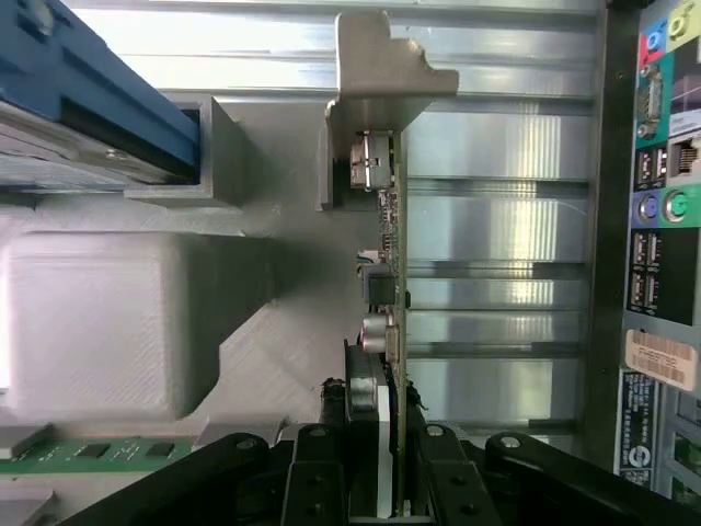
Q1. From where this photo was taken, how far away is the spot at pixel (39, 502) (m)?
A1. 0.202m.

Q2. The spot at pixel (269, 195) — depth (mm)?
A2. It's roughly 200mm from the lens.

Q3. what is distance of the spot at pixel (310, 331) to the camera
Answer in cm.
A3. 20.5cm.

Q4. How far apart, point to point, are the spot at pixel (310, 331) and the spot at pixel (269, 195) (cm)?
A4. approx 6.6cm

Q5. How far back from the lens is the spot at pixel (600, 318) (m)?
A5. It's 0.197m away.

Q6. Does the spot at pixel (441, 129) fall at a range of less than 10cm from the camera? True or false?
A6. False

